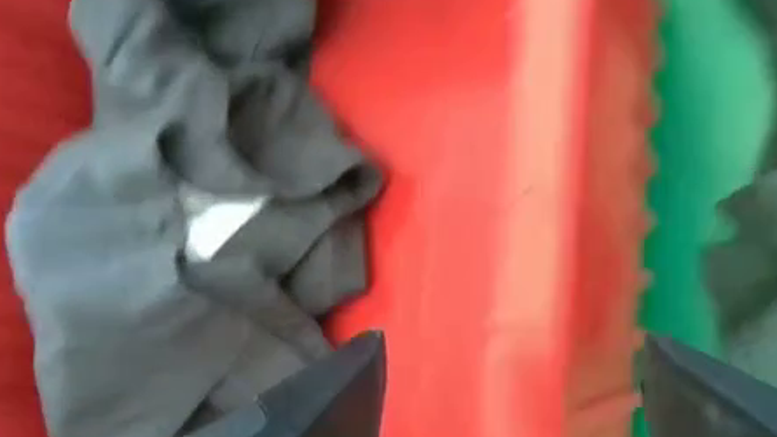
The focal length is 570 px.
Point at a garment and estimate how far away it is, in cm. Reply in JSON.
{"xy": [175, 331], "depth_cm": 32.4}
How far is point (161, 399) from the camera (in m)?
0.343
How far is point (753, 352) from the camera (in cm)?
29.4
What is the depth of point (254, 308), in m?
0.331
